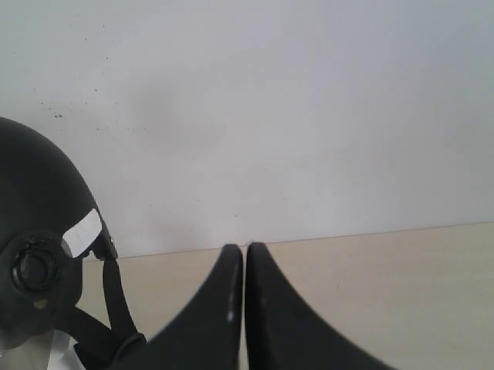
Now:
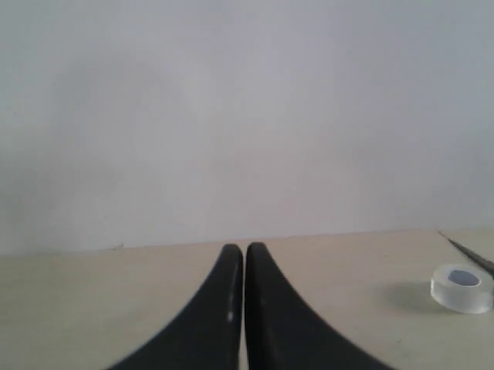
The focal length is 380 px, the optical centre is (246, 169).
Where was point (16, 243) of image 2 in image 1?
[164, 242]
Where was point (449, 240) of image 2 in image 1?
out of view
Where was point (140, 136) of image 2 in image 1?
[261, 138]
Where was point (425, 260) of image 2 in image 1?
out of view
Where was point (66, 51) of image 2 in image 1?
[182, 65]
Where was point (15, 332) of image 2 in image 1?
hidden
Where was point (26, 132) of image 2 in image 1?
[158, 147]
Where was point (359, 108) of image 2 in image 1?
out of view
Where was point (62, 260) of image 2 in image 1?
[205, 256]
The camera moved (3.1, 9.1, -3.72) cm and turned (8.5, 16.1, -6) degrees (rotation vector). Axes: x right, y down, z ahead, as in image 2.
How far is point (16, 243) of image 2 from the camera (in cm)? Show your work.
In image 1: (164, 242)
Lens distortion: small
Without the rotation = (164, 242) rotated by (-8.5, -16.1, 6) degrees = (23, 298)
Disparity in y = 298 - 243 = 55 px
Pixels from centre = 298 - 169 = 129 px
Depth = (focal length · move down - pixels from centre · move ahead) / disparity = (380 · 9.1 - 129 · (-3.72)) / 55 = (3458 - (-479.88)) / 55 = 3937.88 / 55 = 71.6 cm
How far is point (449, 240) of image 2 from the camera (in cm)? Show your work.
In image 1: out of view, so can't triangulate
Depth by eye ≈ 70.1 cm
